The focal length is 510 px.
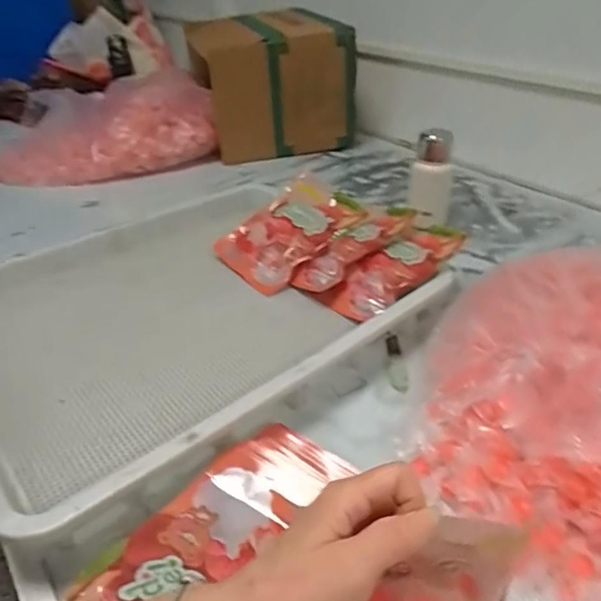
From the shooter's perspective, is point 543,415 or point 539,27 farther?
point 539,27

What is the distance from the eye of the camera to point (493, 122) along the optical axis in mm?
1269

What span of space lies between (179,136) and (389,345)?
0.80 m

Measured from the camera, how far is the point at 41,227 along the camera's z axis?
99.8cm

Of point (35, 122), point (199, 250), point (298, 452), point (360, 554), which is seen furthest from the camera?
point (35, 122)

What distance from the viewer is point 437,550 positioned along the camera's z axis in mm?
304

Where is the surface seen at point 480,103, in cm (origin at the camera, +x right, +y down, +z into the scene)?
(44.6, -49.1, 126.0)

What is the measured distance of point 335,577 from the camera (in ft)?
0.80

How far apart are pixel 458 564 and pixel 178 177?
44.28 inches

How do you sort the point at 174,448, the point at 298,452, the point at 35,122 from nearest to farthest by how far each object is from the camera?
1. the point at 174,448
2. the point at 298,452
3. the point at 35,122

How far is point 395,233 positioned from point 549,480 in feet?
1.39

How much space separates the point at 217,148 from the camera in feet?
4.04

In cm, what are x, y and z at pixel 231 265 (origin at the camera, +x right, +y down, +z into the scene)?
(-11.0, -5.5, 80.3)

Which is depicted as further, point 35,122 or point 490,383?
point 35,122

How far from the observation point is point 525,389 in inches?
21.05

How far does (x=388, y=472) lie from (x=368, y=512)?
0.02m

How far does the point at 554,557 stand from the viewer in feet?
1.43

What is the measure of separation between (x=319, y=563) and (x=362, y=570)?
22mm

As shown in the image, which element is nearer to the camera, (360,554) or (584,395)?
(360,554)

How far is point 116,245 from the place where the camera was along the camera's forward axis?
0.87 metres

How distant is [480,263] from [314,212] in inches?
12.92

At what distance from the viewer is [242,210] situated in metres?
0.98

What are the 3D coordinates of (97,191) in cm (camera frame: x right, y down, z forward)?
(-43.4, -23.5, 108.7)
